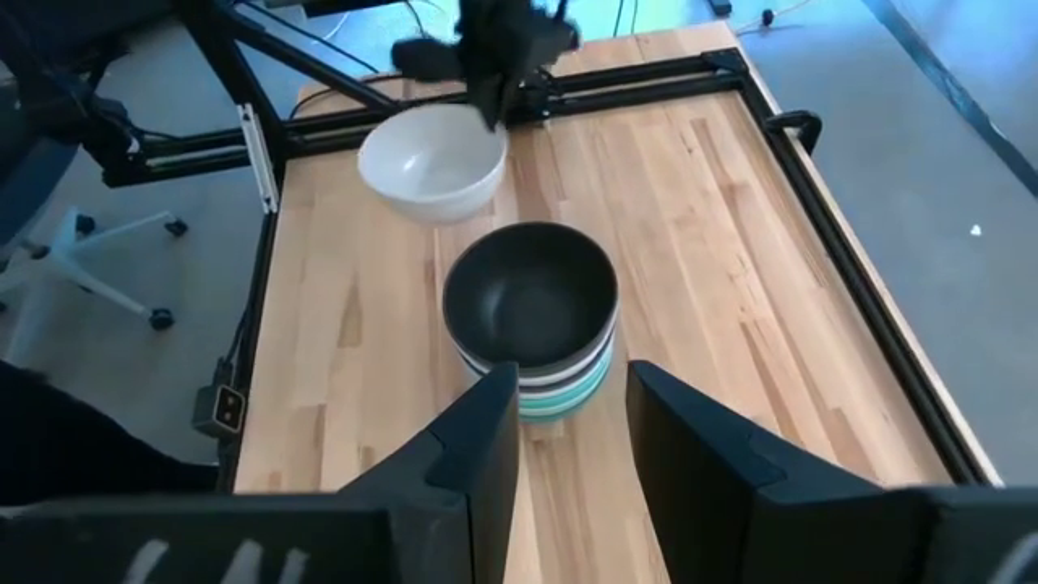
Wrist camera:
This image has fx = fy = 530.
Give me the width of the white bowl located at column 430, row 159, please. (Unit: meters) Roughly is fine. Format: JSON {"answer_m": 0.15}
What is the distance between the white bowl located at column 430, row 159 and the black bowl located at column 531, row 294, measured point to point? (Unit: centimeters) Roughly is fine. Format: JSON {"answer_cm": 20}
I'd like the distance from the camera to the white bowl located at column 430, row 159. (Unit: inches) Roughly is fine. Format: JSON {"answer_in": 23}
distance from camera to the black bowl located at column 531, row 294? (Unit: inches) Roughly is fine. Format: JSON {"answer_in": 20}
